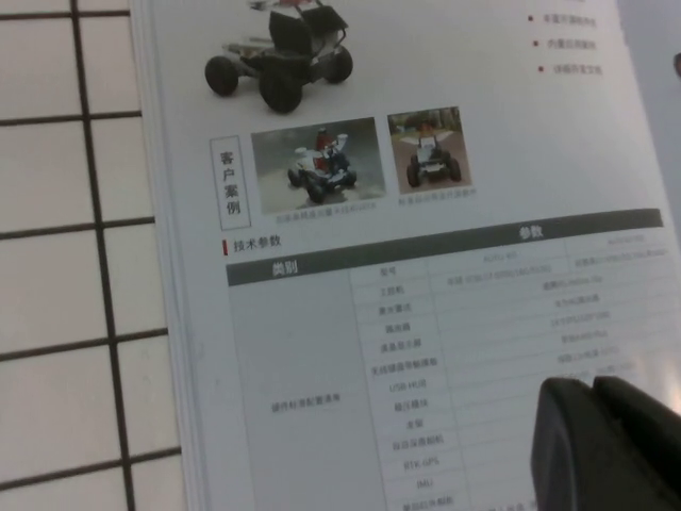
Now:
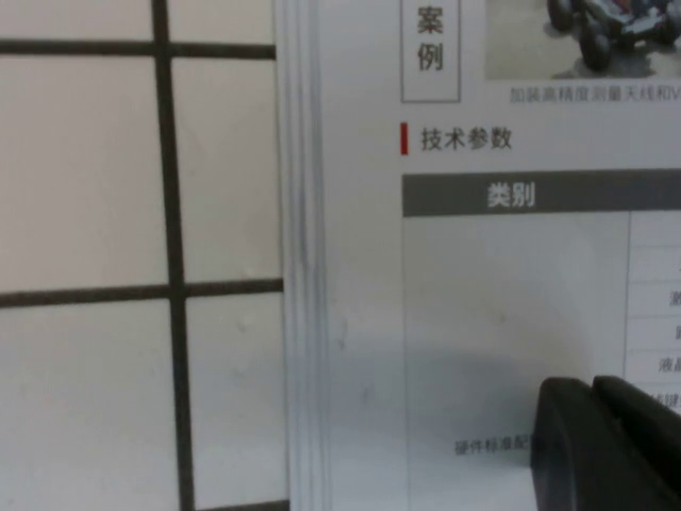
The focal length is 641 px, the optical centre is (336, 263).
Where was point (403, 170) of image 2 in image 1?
[226, 263]
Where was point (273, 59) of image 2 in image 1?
[154, 222]
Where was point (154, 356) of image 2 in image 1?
[102, 376]
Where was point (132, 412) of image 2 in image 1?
[91, 408]
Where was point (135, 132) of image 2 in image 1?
[85, 261]
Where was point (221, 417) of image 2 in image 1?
[141, 406]
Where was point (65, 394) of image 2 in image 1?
[54, 401]
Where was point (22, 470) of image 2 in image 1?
[33, 445]
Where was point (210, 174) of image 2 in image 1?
[125, 277]
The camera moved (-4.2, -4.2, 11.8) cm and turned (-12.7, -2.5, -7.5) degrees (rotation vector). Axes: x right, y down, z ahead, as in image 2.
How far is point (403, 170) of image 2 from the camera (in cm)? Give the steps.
Same point in image 1: (226, 263)
Lens distortion: small
With the camera's turn undone = (226, 263) rotated by (12.7, 2.5, 7.5) degrees = (262, 106)
Shift in x = 262 - 403 = -141 px
Pixels from centre = 262 - 336 = -74 px
Depth = (focal length * move right - pixels from centre * move ahead) / shift = (641 * (-4.2) - (-74) * 11.8) / (-141) = (-2692.2 - (-873.2)) / (-141) = -1819 / (-141) = 12.9 cm
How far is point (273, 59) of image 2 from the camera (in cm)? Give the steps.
Same point in image 1: (154, 222)
Lens distortion: small
With the camera's turn undone = (154, 222) rotated by (12.7, 2.5, 7.5) degrees = (193, 54)
Shift in x = 193 - 273 = -80 px
Pixels from centre = 193 - 336 = -143 px
Depth = (focal length * move right - pixels from centre * move ahead) / shift = (641 * (-4.2) - (-143) * 11.8) / (-80) = (-2692.2 - (-1687.4)) / (-80) = -1004.8 / (-80) = 12.6 cm
